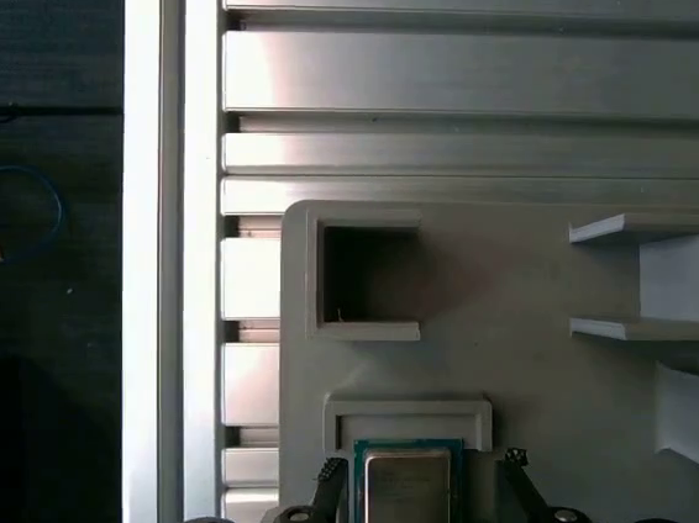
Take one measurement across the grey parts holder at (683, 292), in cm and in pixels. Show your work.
Real size ~ 3.8 cm
Edges: (648, 214), (648, 339)
Apparent size = 339 - 214 = 125 px
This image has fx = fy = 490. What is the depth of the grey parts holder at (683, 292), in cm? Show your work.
Distance = focal length * real size / apparent size = 490 * 3.8 / 125 = 14.9 cm
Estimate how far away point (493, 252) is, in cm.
18.3
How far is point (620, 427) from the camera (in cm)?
18.4
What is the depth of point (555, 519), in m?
0.109
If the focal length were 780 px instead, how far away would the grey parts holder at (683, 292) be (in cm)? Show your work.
Distance = focal length * real size / apparent size = 780 * 3.8 / 125 = 23.7 cm
